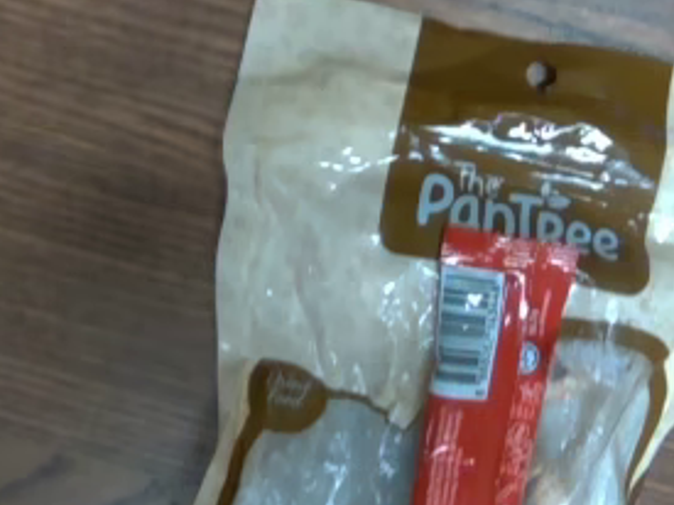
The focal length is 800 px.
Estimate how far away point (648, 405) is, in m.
0.221
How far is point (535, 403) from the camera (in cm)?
20.2
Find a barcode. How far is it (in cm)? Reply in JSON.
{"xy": [469, 288], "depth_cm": 19.6}
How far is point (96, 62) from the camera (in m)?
0.217
